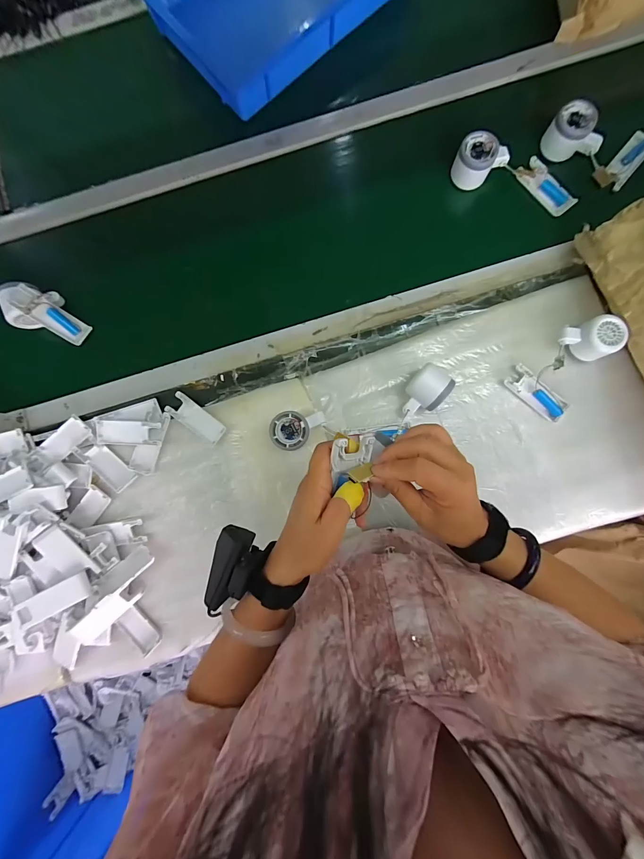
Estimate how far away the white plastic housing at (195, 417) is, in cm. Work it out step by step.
Opposite edges: (175, 394), (225, 432)
Actual size ≈ 10.1 cm
Size in the image = sqrt((225 - 175)^2 + (432 - 394)^2) = 63 px
Focal length ≈ 330 px
Distance from the camera = focal length * actual size / size in the image = 330 * 10.1 / 63 = 52.9 cm
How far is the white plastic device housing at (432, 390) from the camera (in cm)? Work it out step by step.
Opposite edges: (446, 370), (403, 414)
Actual size ≈ 9.4 cm
Size in the image = sqrt((446 - 403)^2 + (414 - 370)^2) = 62 px
Distance from the camera = focal length * actual size / size in the image = 330 * 9.4 / 62 = 50.0 cm
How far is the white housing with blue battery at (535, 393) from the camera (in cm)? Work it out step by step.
Opposite edges: (511, 373), (562, 416)
Actual size ≈ 10.4 cm
Size in the image = sqrt((562 - 511)^2 + (416 - 373)^2) = 67 px
Distance from the camera = focal length * actual size / size in the image = 330 * 10.4 / 67 = 51.2 cm
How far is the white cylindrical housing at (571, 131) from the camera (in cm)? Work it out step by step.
Opposite edges: (540, 139), (603, 139)
Actual size ≈ 10.2 cm
Size in the image = 603 - 540 = 63 px
Distance from the camera = focal length * actual size / size in the image = 330 * 10.2 / 63 = 53.4 cm
